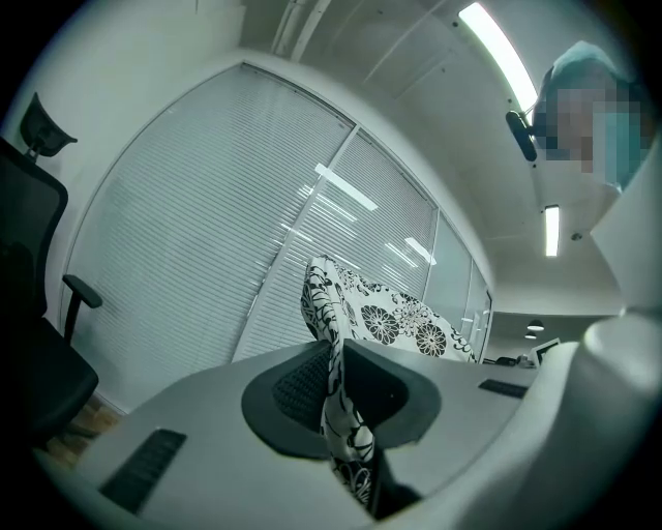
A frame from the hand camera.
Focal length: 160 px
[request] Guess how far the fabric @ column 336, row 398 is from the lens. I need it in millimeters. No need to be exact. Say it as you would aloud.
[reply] Eighty-six millimetres
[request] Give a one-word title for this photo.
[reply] Office
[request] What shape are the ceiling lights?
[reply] They are long, narrow rectangles.
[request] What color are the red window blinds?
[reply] They're white or grey, not red.
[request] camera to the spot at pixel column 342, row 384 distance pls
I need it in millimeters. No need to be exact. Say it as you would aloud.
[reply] Eighty-seven millimetres
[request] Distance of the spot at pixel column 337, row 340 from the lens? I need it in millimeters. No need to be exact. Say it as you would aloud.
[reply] Ninety-seven millimetres
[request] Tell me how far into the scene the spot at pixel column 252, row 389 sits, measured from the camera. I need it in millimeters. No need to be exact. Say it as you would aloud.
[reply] Forty-seven millimetres
